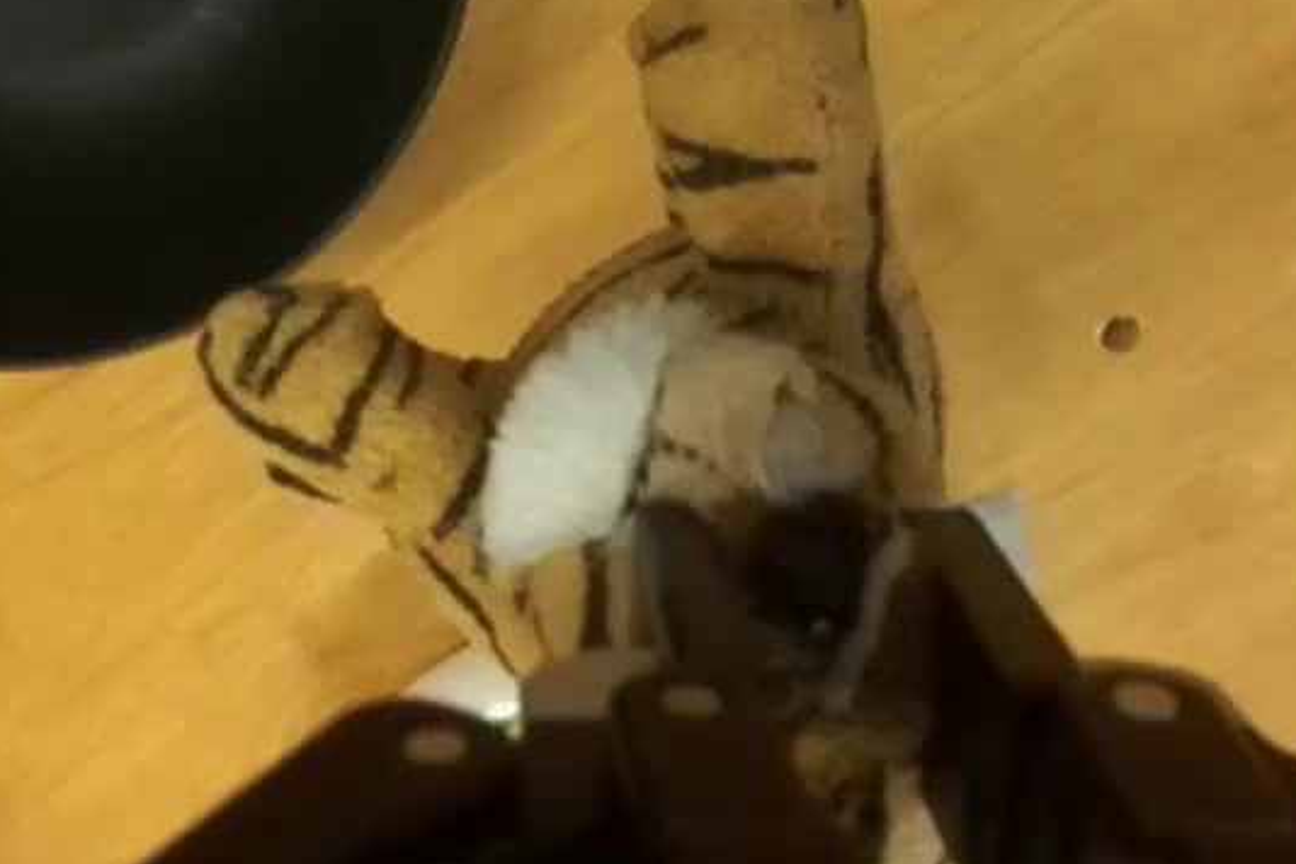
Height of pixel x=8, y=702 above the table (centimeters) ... 0
